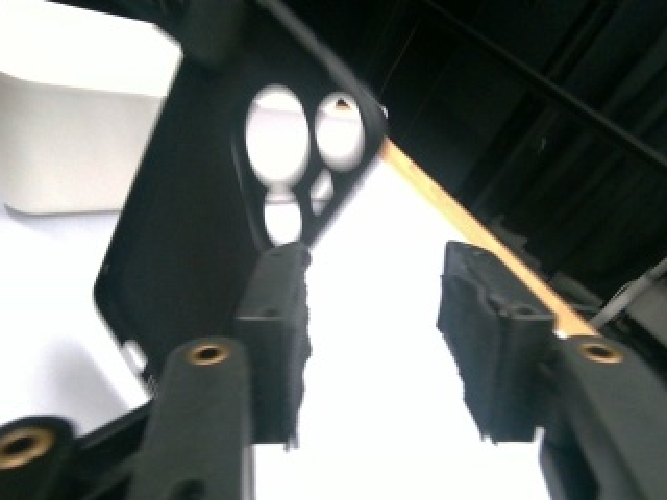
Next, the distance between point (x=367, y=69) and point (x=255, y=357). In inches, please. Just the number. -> 67.1
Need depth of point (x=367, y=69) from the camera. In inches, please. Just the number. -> 64.4
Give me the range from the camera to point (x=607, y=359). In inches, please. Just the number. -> 2.6
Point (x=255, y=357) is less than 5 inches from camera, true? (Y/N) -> Y.
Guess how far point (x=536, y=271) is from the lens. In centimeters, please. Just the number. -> 202.3
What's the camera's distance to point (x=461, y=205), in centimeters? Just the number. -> 162.0
